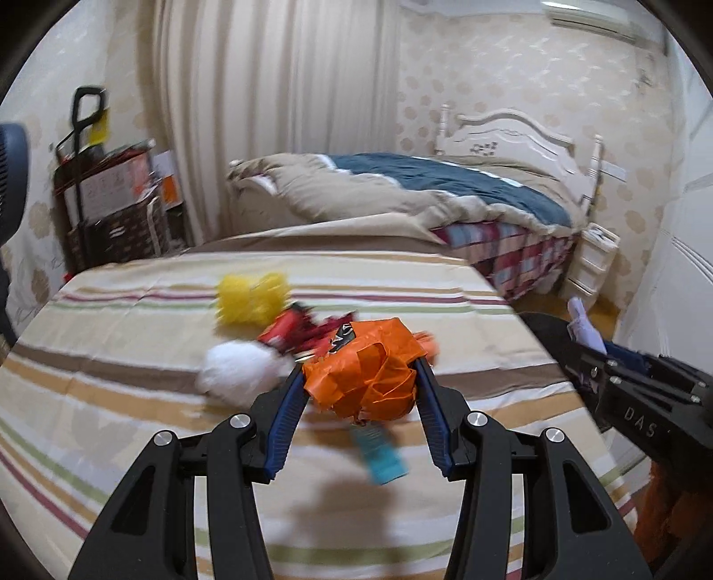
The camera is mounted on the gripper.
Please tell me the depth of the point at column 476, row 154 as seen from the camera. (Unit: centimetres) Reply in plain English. Along the camera's viewing axis, the point at column 476, row 154 is 207.9 centimetres out.
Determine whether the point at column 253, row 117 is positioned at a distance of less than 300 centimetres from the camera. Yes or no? yes
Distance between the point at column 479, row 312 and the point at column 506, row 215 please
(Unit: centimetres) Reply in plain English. The vector from the point at column 479, row 312 to the point at column 506, row 215 has a length of 58.0 centimetres.
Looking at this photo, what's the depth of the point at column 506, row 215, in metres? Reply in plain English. From where the picture was taken, the point at column 506, row 215 is about 0.720 metres away.
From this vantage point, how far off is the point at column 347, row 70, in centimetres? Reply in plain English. The point at column 347, row 70 appears at a camera distance of 166.8 centimetres.
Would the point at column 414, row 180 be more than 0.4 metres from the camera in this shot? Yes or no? yes
